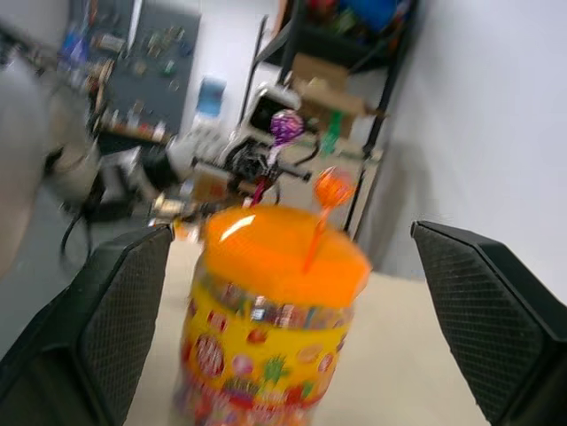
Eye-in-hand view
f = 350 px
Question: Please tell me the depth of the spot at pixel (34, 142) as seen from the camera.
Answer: About 278 millimeters.

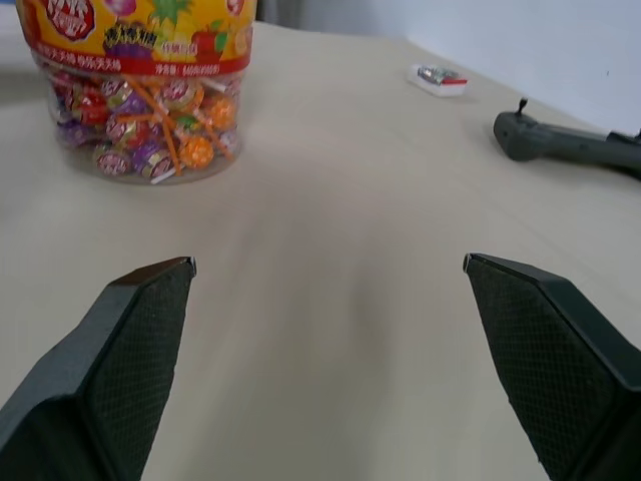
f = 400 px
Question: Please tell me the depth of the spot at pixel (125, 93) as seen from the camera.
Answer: About 229 millimeters.

